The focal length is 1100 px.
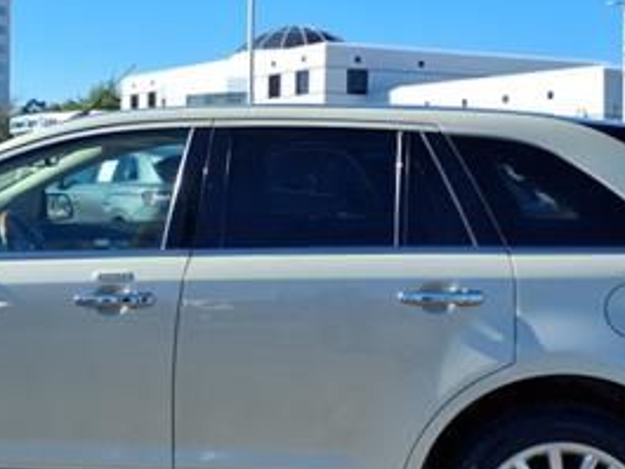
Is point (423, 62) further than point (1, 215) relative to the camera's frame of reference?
Yes

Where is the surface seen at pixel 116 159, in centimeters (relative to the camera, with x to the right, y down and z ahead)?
(-73, -28, 403)

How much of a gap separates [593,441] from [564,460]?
11 cm

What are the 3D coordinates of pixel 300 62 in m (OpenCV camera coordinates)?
(-0.79, -11.43, 72.24)

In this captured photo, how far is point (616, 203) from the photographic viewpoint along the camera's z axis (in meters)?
3.86

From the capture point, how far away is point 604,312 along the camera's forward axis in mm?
3688

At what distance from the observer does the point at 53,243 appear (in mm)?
3906

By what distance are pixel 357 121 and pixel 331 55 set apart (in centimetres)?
6741

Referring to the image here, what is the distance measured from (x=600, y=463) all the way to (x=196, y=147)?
1.72m

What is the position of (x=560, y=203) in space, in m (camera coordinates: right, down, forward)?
(0.85, -0.11, 3.87)

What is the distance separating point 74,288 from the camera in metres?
3.73

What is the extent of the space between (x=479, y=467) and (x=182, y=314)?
3.56 ft

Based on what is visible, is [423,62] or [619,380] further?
[423,62]

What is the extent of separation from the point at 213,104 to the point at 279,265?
0.76 m

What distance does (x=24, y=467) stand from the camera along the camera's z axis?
149 inches

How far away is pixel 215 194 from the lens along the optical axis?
3882 millimetres

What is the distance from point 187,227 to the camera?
3841 mm

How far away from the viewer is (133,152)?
159 inches

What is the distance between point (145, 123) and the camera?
13.1 ft

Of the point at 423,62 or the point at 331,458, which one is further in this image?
the point at 423,62

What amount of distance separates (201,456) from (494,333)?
41.4 inches
